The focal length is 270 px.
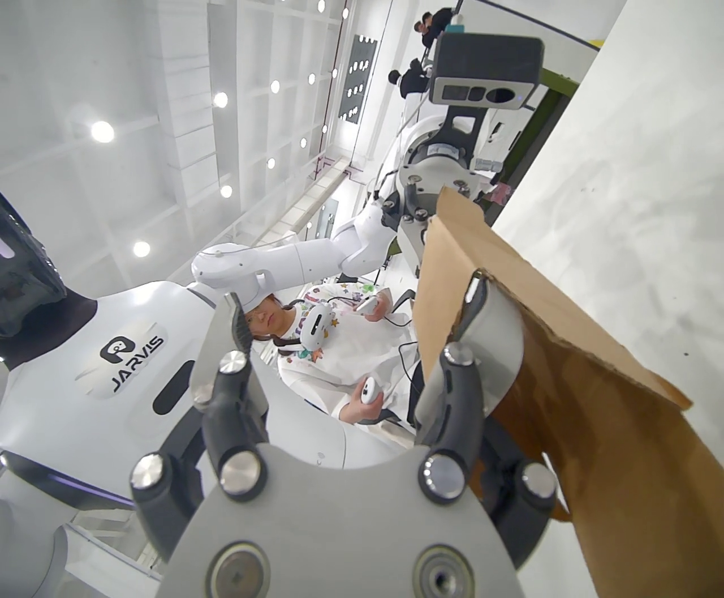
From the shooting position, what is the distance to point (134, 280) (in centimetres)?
418.5

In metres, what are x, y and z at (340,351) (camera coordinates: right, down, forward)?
(-0.048, 0.226, 0.916)

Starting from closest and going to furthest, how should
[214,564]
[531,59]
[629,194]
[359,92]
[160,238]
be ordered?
1. [214,564]
2. [531,59]
3. [629,194]
4. [160,238]
5. [359,92]

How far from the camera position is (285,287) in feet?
1.87

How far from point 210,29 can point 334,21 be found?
300.1cm

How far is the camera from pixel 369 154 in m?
6.57

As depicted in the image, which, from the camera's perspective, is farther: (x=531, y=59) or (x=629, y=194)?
(x=629, y=194)

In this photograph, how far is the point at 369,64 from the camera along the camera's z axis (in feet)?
19.10

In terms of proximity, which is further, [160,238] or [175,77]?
[160,238]

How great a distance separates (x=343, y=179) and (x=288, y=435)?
22.606ft

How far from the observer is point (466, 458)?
0.06 metres

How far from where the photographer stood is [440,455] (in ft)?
0.19

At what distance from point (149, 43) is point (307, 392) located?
16.471 feet

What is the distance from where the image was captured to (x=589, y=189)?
30.6 cm

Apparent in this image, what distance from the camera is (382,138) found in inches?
246.44

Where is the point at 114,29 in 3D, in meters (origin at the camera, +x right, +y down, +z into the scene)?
(-2.825, -3.023, 2.771)

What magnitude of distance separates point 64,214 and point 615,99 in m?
4.89

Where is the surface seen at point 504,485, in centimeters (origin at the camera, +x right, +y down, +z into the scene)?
(4.2, 5.5, 6.9)

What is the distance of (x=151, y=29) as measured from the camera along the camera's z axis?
3.15 metres

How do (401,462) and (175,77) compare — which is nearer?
(401,462)

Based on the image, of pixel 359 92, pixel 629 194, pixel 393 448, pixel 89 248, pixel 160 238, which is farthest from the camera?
pixel 359 92

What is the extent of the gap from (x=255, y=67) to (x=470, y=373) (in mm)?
6125

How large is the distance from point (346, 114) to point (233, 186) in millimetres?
3430
